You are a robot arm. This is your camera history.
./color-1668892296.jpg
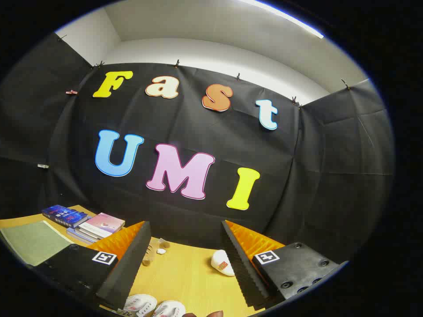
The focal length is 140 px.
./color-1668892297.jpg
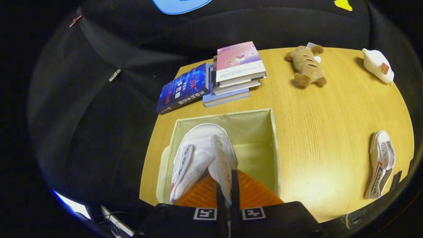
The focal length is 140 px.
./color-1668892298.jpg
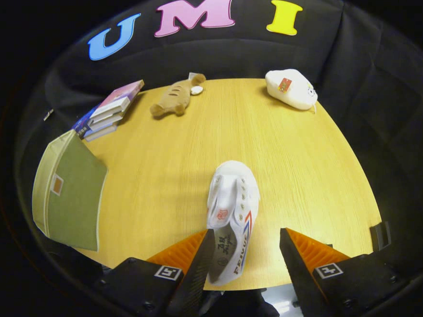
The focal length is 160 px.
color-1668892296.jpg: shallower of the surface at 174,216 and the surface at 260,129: surface at 174,216
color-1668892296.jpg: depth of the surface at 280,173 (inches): 37.1
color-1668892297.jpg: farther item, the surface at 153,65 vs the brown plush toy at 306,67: surface at 153,65
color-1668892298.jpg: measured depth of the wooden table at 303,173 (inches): 11.8
